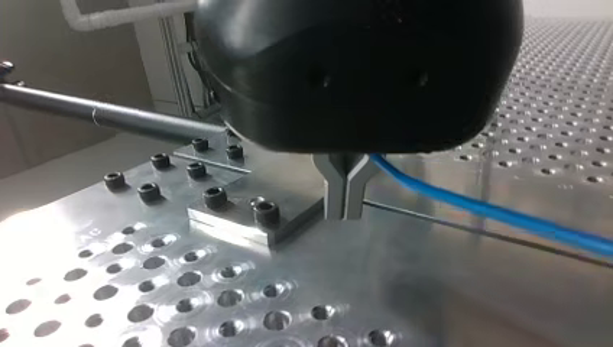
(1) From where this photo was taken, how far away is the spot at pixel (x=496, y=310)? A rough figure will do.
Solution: 0.13 m
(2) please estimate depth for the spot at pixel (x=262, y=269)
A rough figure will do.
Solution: 0.16 m
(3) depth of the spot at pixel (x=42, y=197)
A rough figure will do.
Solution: 1.77 m
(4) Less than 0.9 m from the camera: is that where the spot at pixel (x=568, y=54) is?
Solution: yes
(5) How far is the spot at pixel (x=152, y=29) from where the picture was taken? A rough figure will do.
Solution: 2.36 m
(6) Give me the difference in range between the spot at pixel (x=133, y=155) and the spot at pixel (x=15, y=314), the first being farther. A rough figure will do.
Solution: 2.01 m
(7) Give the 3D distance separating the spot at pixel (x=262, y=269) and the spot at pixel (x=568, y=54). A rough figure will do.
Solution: 0.45 m
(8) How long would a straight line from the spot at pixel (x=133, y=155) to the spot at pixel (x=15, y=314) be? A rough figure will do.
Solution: 2.16 m
